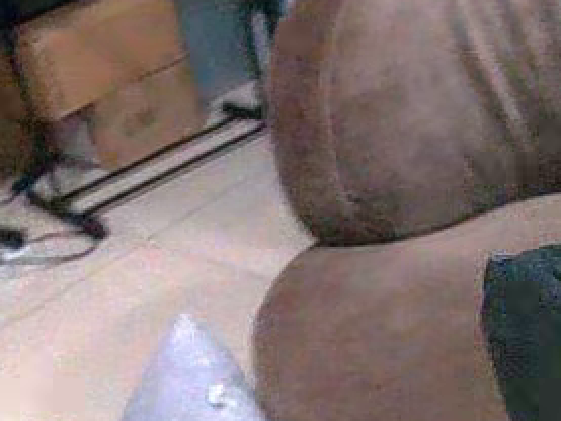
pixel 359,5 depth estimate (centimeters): 80.8
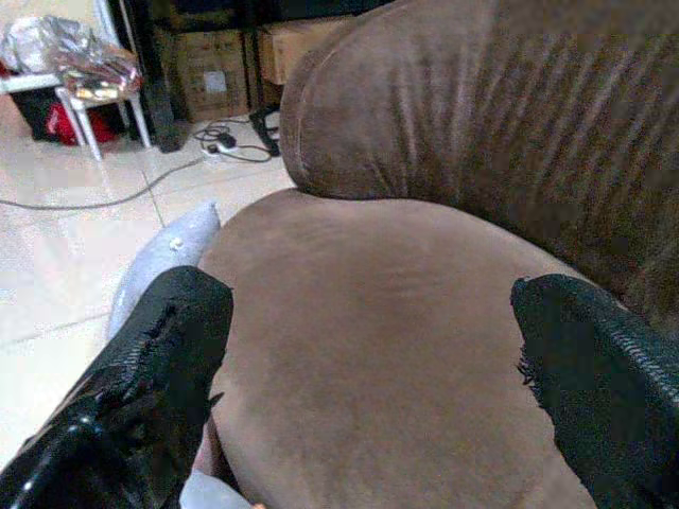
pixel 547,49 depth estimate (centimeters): 59.4
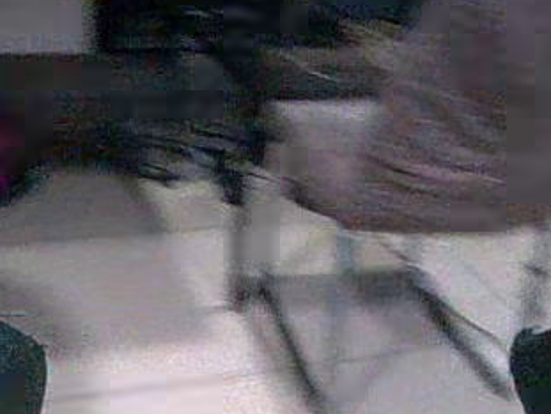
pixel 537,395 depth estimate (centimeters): 9.8
